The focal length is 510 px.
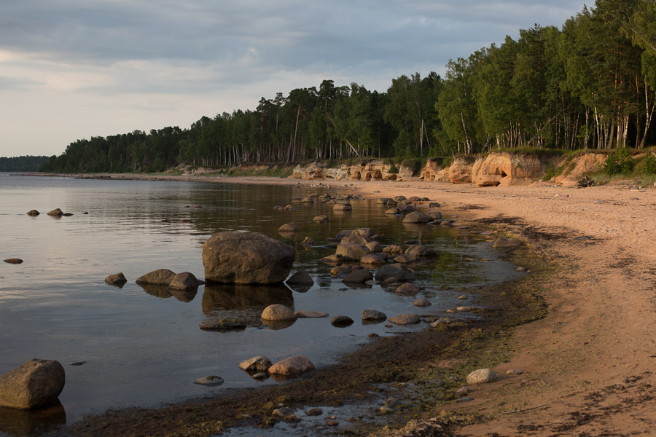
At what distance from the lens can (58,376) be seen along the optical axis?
714cm

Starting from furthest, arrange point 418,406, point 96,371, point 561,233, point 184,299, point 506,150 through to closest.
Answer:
point 506,150, point 561,233, point 184,299, point 96,371, point 418,406

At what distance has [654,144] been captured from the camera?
168 feet

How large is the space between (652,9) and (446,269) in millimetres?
36922

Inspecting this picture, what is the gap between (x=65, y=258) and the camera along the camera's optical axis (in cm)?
1836

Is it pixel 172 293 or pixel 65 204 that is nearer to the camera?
pixel 172 293

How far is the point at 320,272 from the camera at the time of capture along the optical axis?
1625cm

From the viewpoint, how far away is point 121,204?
1833 inches

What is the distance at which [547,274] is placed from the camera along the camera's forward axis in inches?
561

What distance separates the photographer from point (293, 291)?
45.6 feet

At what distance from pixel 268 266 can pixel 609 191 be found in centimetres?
2904

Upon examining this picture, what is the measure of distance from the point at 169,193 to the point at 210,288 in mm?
57109

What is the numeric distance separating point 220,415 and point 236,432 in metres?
0.60

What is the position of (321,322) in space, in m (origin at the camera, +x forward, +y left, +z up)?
(10.91, 0.15, -2.21)

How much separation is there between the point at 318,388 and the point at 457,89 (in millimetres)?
67193

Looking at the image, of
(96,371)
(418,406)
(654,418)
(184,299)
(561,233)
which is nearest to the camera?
(654,418)

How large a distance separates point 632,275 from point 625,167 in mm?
32867

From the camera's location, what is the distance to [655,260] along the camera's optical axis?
13.6 m

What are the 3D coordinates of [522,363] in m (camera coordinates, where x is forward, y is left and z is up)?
(7.68, -2.92, -2.16)

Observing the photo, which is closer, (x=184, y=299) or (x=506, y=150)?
(x=184, y=299)

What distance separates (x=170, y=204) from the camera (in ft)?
153

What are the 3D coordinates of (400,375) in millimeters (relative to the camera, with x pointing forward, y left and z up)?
(7680, -1085, -2350)

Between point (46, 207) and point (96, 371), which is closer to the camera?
point (96, 371)
